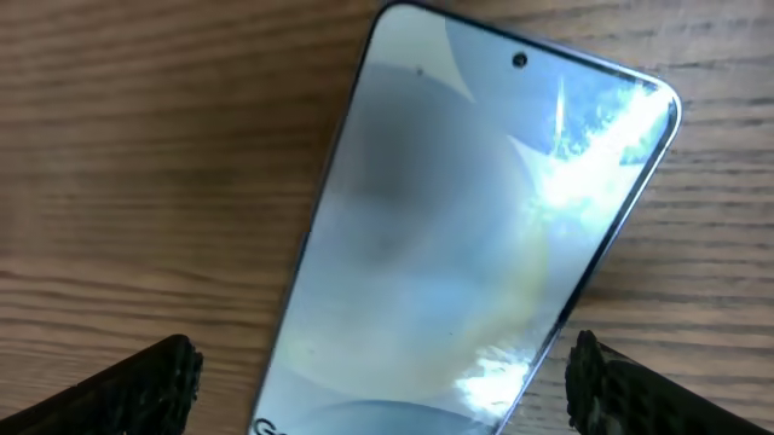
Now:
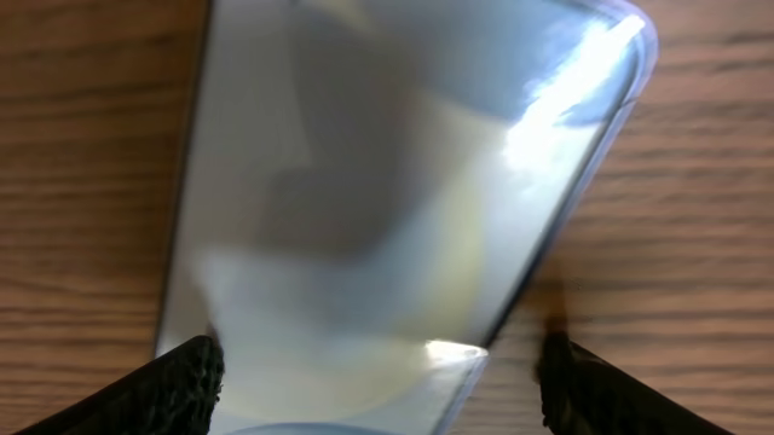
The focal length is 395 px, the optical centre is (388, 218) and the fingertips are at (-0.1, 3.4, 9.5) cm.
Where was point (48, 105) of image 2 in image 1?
[226, 141]
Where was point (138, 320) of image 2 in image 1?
[261, 307]
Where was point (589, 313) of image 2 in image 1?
[632, 320]
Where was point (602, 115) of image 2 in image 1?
[649, 156]
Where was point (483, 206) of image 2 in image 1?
[548, 225]
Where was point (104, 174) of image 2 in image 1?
[255, 192]
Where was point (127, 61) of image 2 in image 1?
[288, 112]
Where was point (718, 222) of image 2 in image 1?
[753, 247]
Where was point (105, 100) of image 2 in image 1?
[265, 139]
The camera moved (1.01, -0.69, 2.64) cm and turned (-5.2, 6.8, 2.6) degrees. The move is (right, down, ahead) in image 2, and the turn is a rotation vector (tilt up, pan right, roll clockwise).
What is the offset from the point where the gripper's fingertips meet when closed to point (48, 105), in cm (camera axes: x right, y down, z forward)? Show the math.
Same point in image 1: (226, 141)
Lens distortion: small
Without the rotation = (226, 141) rotated by (5.2, -6.8, -2.6) degrees = (159, 106)
Disparity in x = 159 - 48 = 111 px
Pixels from centre = 159 - 388 = -229 px
Depth = (focal length * move right - pixels from centre * move ahead) / disparity = (395 * 1.01 - (-229) * 2.64) / 111 = (398.95 - (-604.56)) / 111 = 1003.51 / 111 = 9.0 cm
Right of the camera = (x - centre x) * depth / focal length = (48 - 388) * 9.0 / 395 = -7.7 cm
Down from the camera = (y - centre y) * depth / focal length = (105 - 218) * 9.0 / 395 = -2.6 cm
From the fingertips = (right, down, depth) - fingertips = (-7.7, -2.6, 9.0) - (-0.1, 3.4, 9.5) = (-7.6, -6.0, -0.5) cm
Would closing now pinch that exact spot? no
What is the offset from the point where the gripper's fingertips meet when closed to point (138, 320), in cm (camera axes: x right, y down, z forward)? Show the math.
Same point in image 1: (261, 307)
Lens distortion: small
Without the rotation = (261, 307) rotated by (5.2, -6.8, -2.6) degrees = (213, 280)
Disparity in x = 213 - 138 = 75 px
Pixels from centre = 213 - 388 = -175 px
Depth = (focal length * move right - pixels from centre * move ahead) / disparity = (395 * 1.01 - (-175) * 2.64) / 75 = (398.95 - (-462)) / 75 = 860.95 / 75 = 11.5 cm
Right of the camera = (x - centre x) * depth / focal length = (138 - 388) * 11.5 / 395 = -7.3 cm
Down from the camera = (y - centre y) * depth / focal length = (320 - 218) * 11.5 / 395 = 3.0 cm
From the fingertips = (right, down, depth) - fingertips = (-7.3, 3.0, 11.5) - (-0.1, 3.4, 9.5) = (-7.2, -0.4, 2.0) cm
Would closing now pinch that exact spot? no
